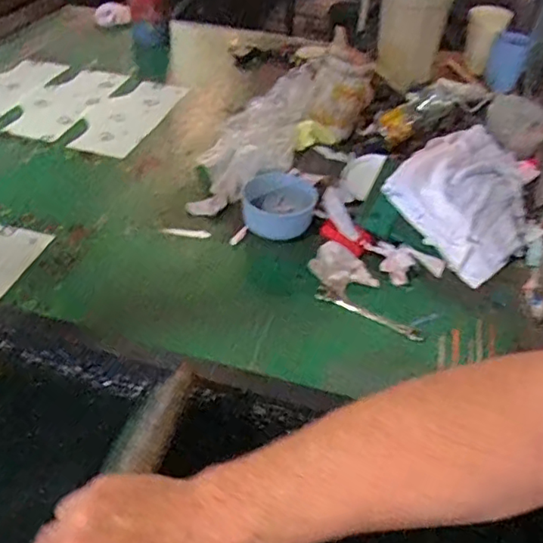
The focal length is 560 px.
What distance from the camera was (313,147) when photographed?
3.220 feet

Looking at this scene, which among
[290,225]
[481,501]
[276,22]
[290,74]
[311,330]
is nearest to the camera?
[481,501]

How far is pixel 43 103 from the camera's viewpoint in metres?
1.135

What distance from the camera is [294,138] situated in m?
0.985

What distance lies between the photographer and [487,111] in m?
1.035

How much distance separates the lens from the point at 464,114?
3.296ft

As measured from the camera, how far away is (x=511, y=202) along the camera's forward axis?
0.862 metres

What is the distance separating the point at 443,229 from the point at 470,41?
756mm

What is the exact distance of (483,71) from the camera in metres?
1.355

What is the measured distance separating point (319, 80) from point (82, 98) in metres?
0.491

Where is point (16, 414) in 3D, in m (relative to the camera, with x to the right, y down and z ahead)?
(-0.269, 0.150, 0.595)

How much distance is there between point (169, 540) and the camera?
1.191 feet

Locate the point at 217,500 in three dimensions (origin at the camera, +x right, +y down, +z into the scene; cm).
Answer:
(-3.6, 15.1, 37.2)

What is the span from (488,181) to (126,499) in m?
0.697

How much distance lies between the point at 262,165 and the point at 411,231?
26.2 centimetres

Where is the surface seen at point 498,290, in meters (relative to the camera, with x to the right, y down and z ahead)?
(0.309, 0.025, 0.769)

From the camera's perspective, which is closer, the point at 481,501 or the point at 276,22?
the point at 481,501

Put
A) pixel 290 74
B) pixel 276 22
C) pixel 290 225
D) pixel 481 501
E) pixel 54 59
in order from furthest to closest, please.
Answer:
pixel 276 22, pixel 54 59, pixel 290 74, pixel 290 225, pixel 481 501

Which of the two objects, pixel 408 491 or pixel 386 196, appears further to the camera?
pixel 386 196

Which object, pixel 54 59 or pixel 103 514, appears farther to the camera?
pixel 54 59

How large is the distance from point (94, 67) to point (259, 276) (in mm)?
755

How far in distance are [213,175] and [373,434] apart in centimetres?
62.9

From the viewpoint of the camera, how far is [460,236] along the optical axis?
0.780 m
